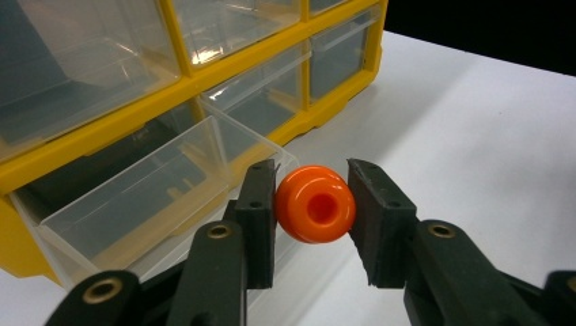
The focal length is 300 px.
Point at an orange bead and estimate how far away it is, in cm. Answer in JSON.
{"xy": [314, 204], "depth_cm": 8.7}
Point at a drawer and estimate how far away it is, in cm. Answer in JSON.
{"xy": [146, 197], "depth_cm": 18.8}
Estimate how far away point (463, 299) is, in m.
0.05
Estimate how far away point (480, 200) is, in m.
0.26
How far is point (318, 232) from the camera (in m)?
0.09
